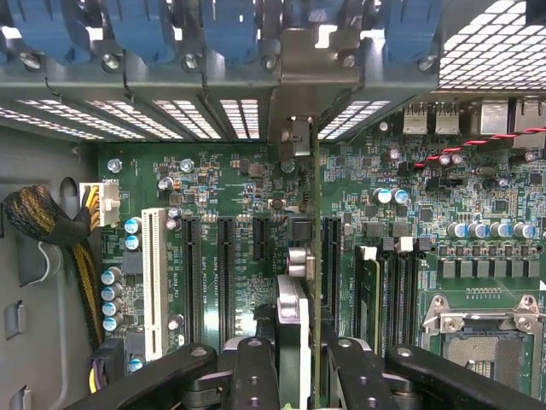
From the surface at (429,326) to the surface at (462,262) it is 1.7 inches.
From the surface at (236,336) to the surface at (325,112) it is 5.6 inches.
From the surface at (266,147) to the surface at (273,297) it is 3.5 inches.
